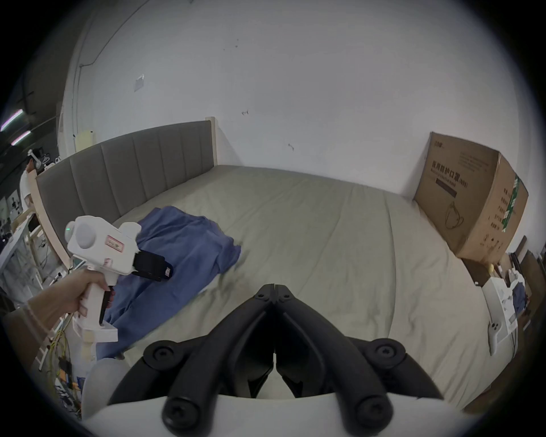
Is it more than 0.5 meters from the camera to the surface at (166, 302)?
nope
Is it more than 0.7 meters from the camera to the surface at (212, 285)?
nope
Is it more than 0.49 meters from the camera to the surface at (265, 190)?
yep
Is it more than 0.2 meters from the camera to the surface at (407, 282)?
yep
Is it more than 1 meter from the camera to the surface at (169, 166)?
nope
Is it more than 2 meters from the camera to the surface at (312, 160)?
nope
